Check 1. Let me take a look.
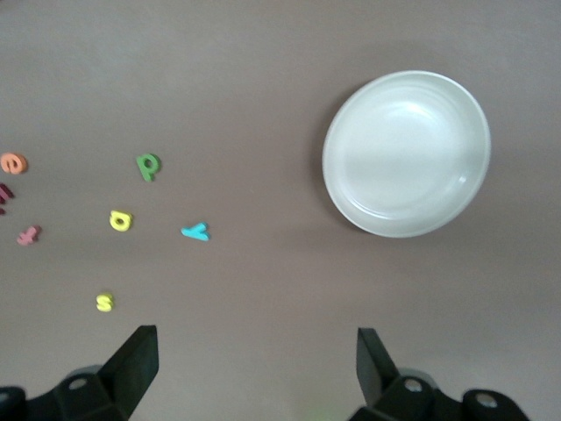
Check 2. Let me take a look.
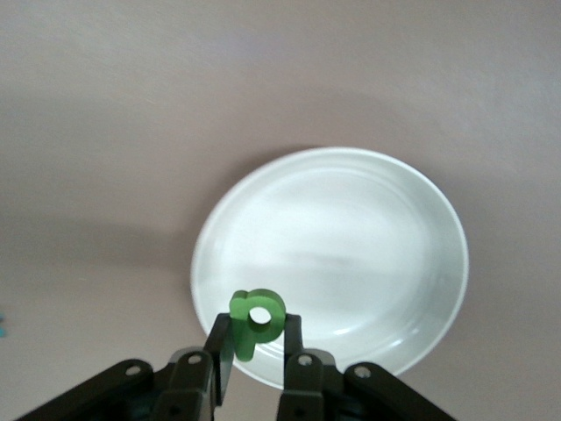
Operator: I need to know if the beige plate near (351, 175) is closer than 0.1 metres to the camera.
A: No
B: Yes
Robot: A
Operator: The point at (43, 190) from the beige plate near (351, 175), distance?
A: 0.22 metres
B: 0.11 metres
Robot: A
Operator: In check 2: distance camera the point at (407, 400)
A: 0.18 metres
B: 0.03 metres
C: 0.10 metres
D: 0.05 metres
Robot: C
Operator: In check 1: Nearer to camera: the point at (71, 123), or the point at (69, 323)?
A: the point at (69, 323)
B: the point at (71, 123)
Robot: B
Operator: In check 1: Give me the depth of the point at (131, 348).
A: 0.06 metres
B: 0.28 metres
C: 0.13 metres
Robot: C
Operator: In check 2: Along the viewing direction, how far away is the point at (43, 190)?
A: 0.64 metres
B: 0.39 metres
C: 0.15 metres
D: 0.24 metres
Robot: D
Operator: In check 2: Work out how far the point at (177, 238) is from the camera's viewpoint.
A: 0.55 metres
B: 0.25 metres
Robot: B
